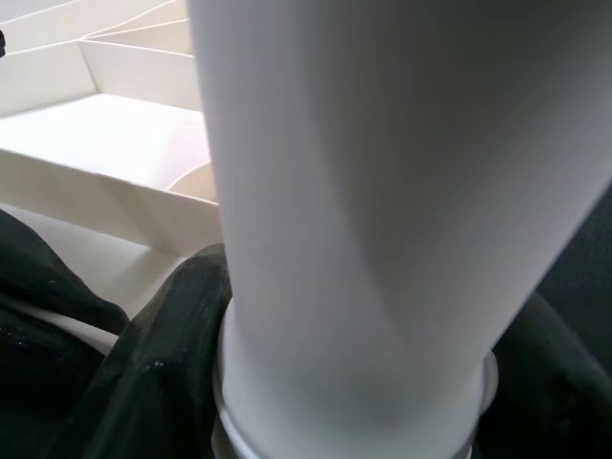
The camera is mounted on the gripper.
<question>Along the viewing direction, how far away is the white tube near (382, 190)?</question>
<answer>around 51 mm</answer>
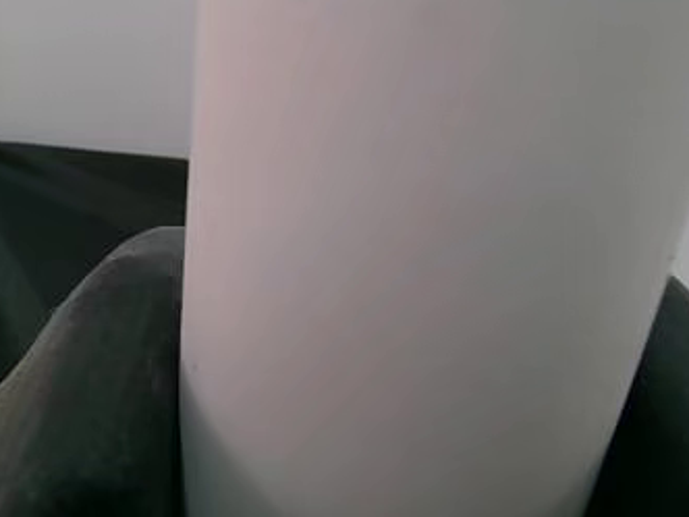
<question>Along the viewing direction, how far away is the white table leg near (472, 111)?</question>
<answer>around 51 mm</answer>
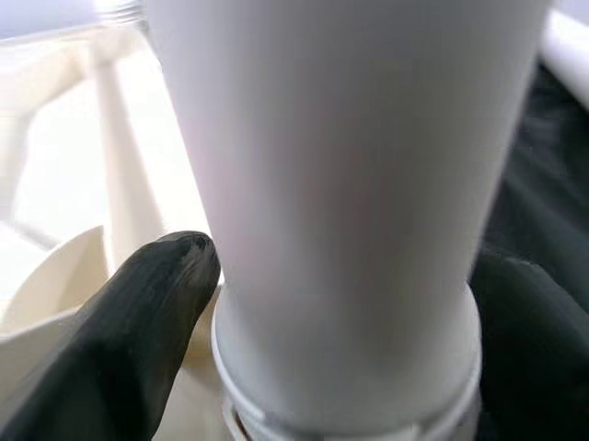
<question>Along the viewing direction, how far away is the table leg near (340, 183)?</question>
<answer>around 50 mm</answer>
